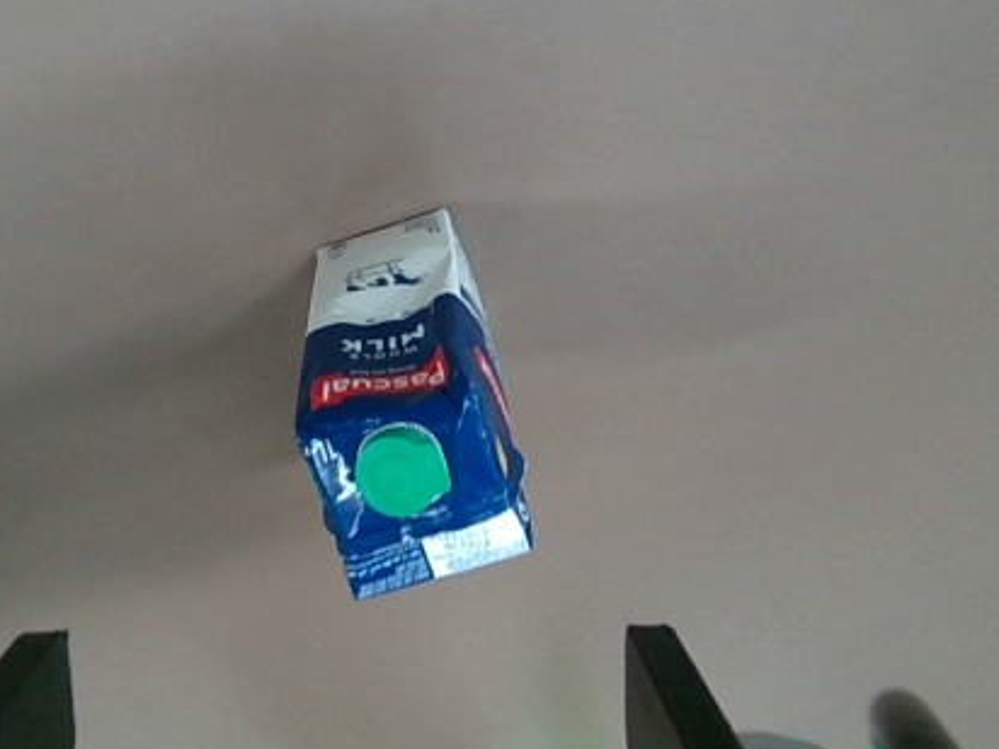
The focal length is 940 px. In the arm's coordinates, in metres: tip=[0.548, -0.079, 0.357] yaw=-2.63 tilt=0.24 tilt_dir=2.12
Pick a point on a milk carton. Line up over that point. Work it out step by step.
Milk carton: at (410, 408)
Going straight down, the gripper lands at: (375, 180)
Gap right in the image ≈ 0.015 m
Gap up in the image ≈ -0.041 m
Image right, in the arm's axes = (cos(yaw), sin(yaw)) = (cos(-2.63), sin(-2.63)) = (-0.872, -0.490)
Image up, in the arm's axes = (-sin(yaw), cos(yaw)) = (0.490, -0.872)
Move = gap right · image right + gap up · image up = 0.015 · (-0.872, -0.490) + (-0.041) · (0.490, -0.872) = (-0.033, 0.028) m
New position = tip + move = (0.548, -0.079) + (-0.033, 0.028) = (0.515, -0.051) m
Distance to move = √((-0.033)² + 0.028²) = 0.043 m
Lined up before moving (within 0.02 m)? 0.043 ≥ 0.02, so no
